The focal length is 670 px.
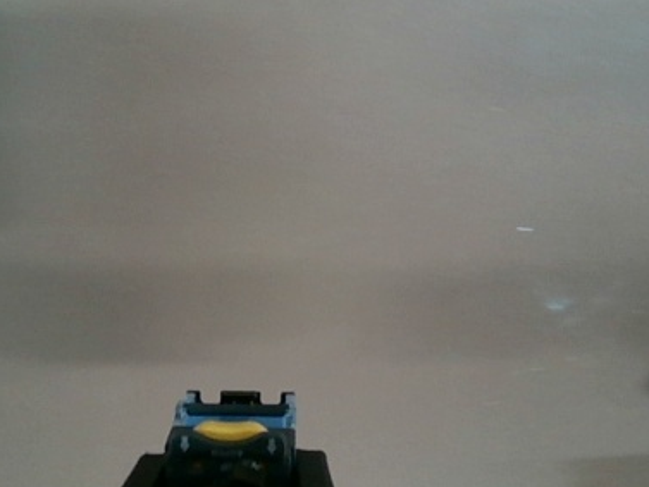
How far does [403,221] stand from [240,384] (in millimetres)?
100

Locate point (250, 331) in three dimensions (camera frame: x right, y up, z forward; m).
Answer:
(-0.031, -0.037, 0.278)

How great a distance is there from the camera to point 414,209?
0.265 m

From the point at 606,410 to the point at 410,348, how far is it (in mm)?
98

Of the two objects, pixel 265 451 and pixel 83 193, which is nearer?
pixel 265 451

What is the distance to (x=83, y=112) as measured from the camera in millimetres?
238

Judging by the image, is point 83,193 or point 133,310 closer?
point 83,193

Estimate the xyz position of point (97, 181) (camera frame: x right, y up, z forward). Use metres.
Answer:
(-0.087, 0.024, 0.248)

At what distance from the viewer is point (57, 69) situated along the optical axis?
0.231 meters

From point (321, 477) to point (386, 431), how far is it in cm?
16.4

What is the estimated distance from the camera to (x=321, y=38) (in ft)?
0.778

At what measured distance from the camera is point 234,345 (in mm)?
280

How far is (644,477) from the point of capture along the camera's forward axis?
1.075ft

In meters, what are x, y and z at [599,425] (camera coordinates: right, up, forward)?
(0.125, -0.083, 0.314)

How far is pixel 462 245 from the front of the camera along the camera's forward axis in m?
0.273

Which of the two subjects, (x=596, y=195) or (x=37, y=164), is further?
(x=596, y=195)

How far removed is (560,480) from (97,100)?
10.58 inches

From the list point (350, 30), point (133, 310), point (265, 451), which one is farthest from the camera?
point (133, 310)

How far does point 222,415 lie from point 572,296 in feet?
0.603

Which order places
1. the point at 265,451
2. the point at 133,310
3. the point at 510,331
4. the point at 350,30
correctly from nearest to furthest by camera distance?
the point at 265,451 < the point at 350,30 < the point at 133,310 < the point at 510,331

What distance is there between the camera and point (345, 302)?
277 millimetres

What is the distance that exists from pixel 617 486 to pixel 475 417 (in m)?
0.084

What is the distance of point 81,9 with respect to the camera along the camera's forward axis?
22.5 centimetres
